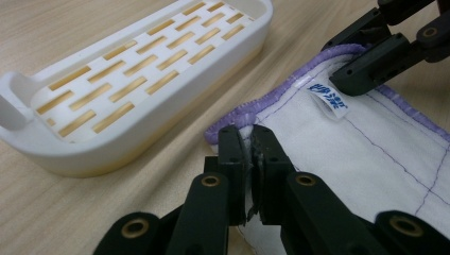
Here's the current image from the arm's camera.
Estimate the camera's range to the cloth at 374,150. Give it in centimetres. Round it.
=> about 10 centimetres
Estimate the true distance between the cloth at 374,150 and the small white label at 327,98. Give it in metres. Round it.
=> about 0.03 metres
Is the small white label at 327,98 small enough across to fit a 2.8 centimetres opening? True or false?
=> true
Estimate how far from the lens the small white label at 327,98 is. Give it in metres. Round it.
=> about 0.11 metres
